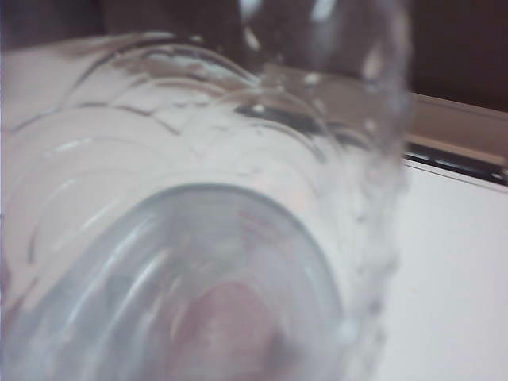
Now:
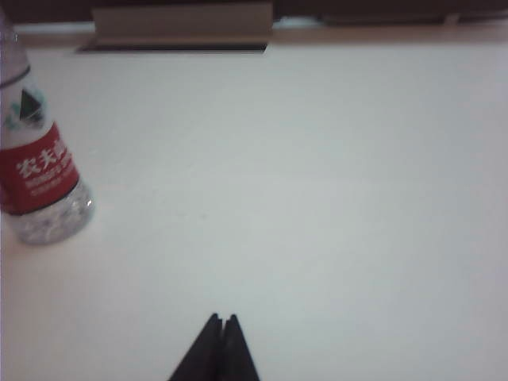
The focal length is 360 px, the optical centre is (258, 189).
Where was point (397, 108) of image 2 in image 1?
out of view
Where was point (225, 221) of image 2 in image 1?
out of view
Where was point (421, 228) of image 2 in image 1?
out of view
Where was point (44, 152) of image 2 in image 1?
out of view
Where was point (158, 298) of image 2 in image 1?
out of view
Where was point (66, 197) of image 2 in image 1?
out of view
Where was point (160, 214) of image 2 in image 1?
out of view
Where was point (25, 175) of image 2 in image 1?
out of view
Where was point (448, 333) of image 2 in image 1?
out of view
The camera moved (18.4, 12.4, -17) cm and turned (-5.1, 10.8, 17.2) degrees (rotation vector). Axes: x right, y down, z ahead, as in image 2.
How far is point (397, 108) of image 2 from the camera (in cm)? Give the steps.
Match in image 1: out of view, so can't triangulate
Estimated depth ~ 43.1 cm
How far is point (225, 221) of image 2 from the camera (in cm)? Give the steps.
Match in image 1: out of view, so can't triangulate
Estimated depth ~ 30.0 cm
